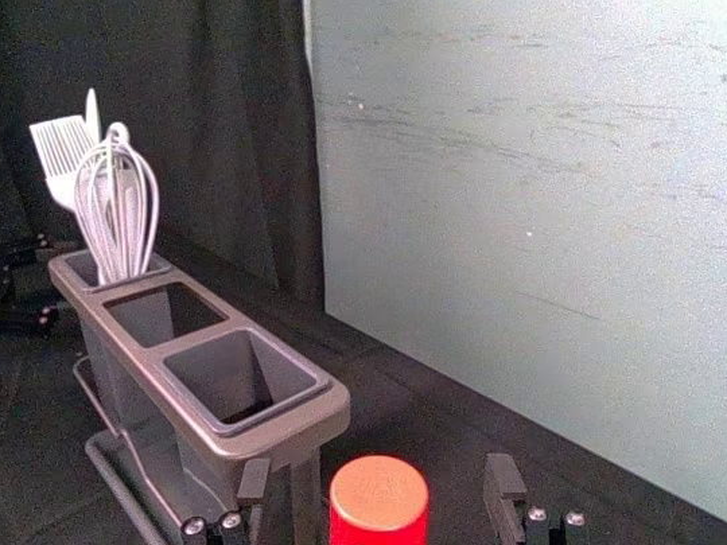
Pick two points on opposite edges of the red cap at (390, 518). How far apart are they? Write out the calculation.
Real size ≈ 2.8 cm
Endpoints: (330, 518), (428, 518)
Apparent size = 428 - 330 = 98 px
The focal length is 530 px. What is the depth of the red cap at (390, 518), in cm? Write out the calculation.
Depth = focal length * real size / apparent size = 530 * 2.8 / 98 = 15.1 cm
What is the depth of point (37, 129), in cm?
30.0
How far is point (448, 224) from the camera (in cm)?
81.4
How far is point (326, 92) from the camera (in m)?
0.926
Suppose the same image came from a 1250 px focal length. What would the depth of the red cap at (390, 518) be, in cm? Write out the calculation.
Depth = focal length * real size / apparent size = 1250 * 2.8 / 98 = 35.7 cm
